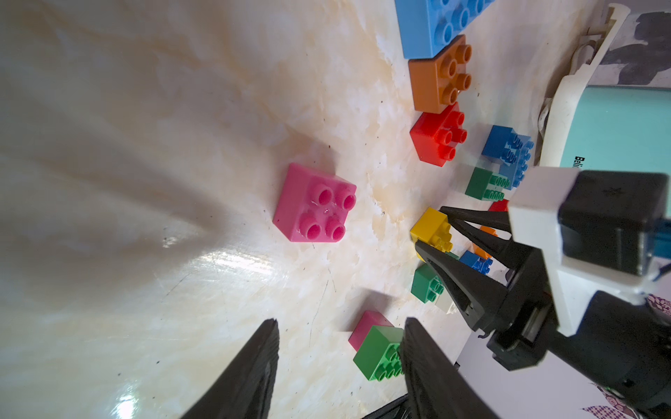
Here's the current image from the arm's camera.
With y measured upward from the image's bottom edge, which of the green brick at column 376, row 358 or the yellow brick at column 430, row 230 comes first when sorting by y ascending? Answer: the green brick
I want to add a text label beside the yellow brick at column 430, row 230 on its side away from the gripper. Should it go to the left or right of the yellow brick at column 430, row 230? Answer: right
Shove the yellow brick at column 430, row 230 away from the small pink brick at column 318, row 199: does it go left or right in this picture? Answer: right
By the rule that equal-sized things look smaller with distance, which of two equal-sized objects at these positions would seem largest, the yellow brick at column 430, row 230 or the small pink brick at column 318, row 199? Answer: the small pink brick
